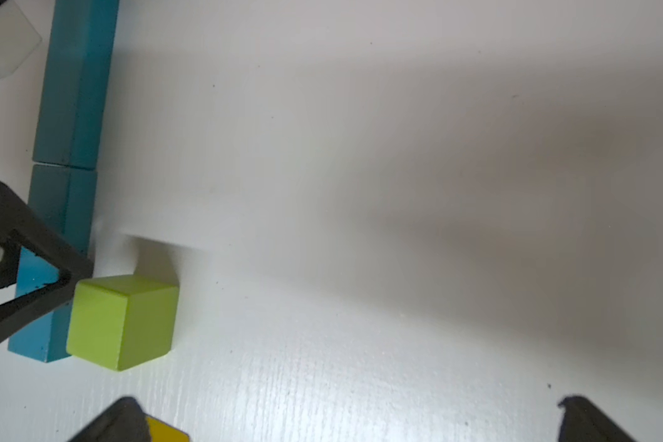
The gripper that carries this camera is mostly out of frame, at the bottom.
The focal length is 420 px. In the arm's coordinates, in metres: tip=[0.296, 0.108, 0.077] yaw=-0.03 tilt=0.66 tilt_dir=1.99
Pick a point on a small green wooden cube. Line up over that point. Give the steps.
Small green wooden cube: at (124, 308)
Going straight down, the gripper lands at: (400, 353)
Error right in the picture: about -0.108 m
Error up in the picture: about 0.013 m
Picture right, in the arm's axes = (cos(yaw), sin(yaw)) = (cos(-0.03), sin(-0.03)) = (1.000, -0.030)
Picture up, in the arm's axes = (-sin(yaw), cos(yaw)) = (0.030, 1.000)
Move = error right * picture right + error up * picture up = -0.108 * (1.000, -0.030) + 0.013 * (0.030, 1.000) = (-0.108, 0.016) m
Goal = tip + move = (0.296, 0.108) + (-0.108, 0.016) = (0.188, 0.124) m
Distance to move = sqrt((-0.108)^2 + 0.016^2) = 0.109 m
Lined up before moving (within 0.02 m)? 0.109 >= 0.02, so no
